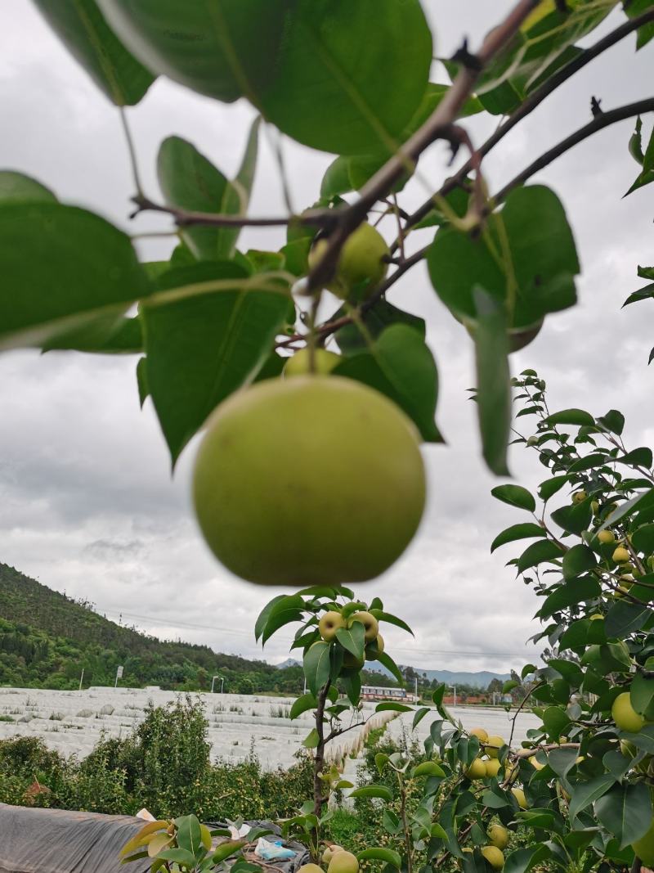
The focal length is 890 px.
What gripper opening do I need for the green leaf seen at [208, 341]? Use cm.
around 5.6 centimetres
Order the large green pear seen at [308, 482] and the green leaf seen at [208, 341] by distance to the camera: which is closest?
the large green pear
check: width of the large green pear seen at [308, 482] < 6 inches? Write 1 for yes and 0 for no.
1
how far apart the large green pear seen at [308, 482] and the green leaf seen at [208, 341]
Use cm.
around 9.5 centimetres
